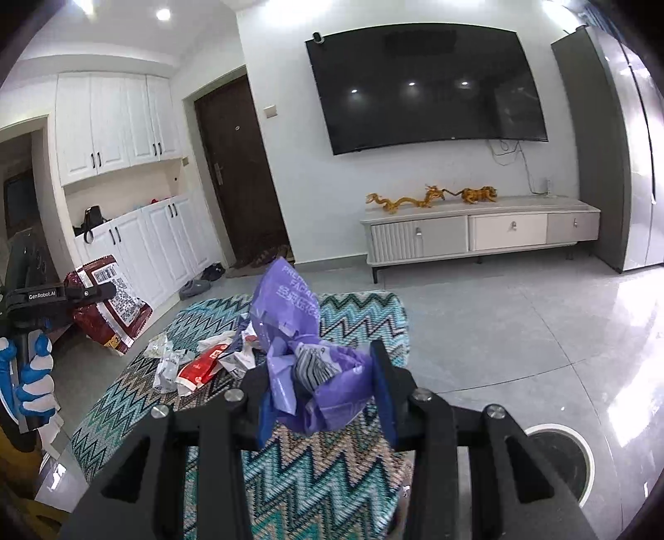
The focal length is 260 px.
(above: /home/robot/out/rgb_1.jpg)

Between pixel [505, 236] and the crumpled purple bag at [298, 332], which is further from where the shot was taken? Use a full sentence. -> For the crumpled purple bag at [298, 332] versus pixel [505, 236], the deeper object is pixel [505, 236].
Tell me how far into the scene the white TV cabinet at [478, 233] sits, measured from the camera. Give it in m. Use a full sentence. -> Measured from the camera, the white TV cabinet at [478, 233] is 1.302 metres away.
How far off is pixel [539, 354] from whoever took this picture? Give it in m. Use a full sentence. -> The camera sees pixel [539, 354] at a depth of 0.716 metres.
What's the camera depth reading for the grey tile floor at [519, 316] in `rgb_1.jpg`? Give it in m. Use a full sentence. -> Along the camera's viewing axis, the grey tile floor at [519, 316] in `rgb_1.jpg` is 0.947 metres out.
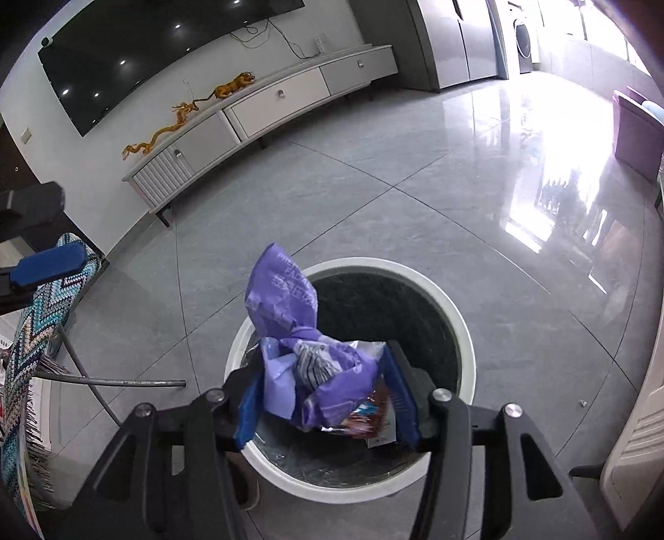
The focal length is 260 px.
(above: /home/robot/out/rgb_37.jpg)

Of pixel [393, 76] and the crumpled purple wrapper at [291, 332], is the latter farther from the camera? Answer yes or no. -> No.
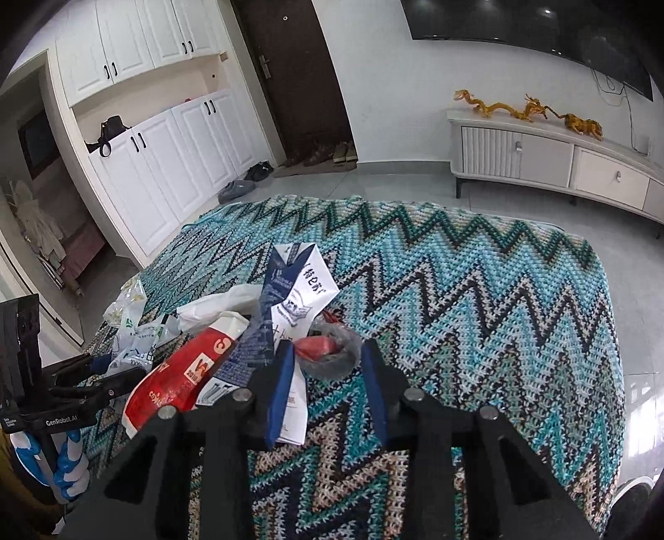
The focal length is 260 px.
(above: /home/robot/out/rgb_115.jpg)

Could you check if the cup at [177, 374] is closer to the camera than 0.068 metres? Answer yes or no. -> No.
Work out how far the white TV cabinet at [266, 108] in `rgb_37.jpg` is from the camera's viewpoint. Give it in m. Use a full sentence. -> Relative to the camera, the white TV cabinet at [266, 108] in `rgb_37.jpg` sits at a depth of 1.117 metres.
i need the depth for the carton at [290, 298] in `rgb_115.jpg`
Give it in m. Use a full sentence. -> The range from the camera to the carton at [290, 298] in `rgb_115.jpg` is 0.153 metres.
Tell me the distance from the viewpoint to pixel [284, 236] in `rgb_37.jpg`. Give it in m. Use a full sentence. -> The camera sees pixel [284, 236] in `rgb_37.jpg` at a depth of 0.773 metres.
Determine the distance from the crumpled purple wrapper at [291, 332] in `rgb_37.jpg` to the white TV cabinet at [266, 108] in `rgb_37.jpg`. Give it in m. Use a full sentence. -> The vector from the crumpled purple wrapper at [291, 332] in `rgb_37.jpg` to the white TV cabinet at [266, 108] in `rgb_37.jpg` has a length of 1.409 metres.
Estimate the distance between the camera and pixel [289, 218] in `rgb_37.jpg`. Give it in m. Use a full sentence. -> Pixel [289, 218] in `rgb_37.jpg` has a depth from the camera of 0.820 metres.
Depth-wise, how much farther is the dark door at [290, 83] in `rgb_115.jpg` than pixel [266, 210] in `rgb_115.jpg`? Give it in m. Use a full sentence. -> The range offset of the dark door at [290, 83] in `rgb_115.jpg` beyond pixel [266, 210] in `rgb_115.jpg` is 1.372 metres.
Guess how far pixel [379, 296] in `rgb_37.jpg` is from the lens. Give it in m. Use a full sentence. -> The camera depth at pixel [379, 296] in `rgb_37.jpg` is 0.287 metres.
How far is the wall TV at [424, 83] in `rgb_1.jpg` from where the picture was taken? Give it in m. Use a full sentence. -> The wall TV at [424, 83] in `rgb_1.jpg` is at a depth of 1.143 metres.
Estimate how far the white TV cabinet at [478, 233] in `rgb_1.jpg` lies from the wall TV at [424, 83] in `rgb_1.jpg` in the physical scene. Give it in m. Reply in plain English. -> Straight-line distance, the wall TV at [424, 83] in `rgb_1.jpg` to the white TV cabinet at [478, 233] in `rgb_1.jpg`: 0.990 metres.
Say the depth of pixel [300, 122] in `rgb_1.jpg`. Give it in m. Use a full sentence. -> The camera depth at pixel [300, 122] in `rgb_1.jpg` is 1.469 metres.
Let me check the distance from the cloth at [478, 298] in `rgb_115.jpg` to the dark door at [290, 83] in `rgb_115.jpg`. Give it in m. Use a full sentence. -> Measured in 3D, the distance from the cloth at [478, 298] in `rgb_115.jpg` to the dark door at [290, 83] in `rgb_115.jpg` is 2.379 metres.
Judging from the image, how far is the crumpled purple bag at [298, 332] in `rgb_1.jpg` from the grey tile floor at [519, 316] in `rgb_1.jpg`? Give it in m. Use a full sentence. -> Taking depth into account, the crumpled purple bag at [298, 332] in `rgb_1.jpg` and the grey tile floor at [519, 316] in `rgb_1.jpg` are 1.231 metres apart.
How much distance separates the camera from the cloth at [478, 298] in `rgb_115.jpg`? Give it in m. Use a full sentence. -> The cloth at [478, 298] in `rgb_115.jpg` is at a depth of 0.164 metres.
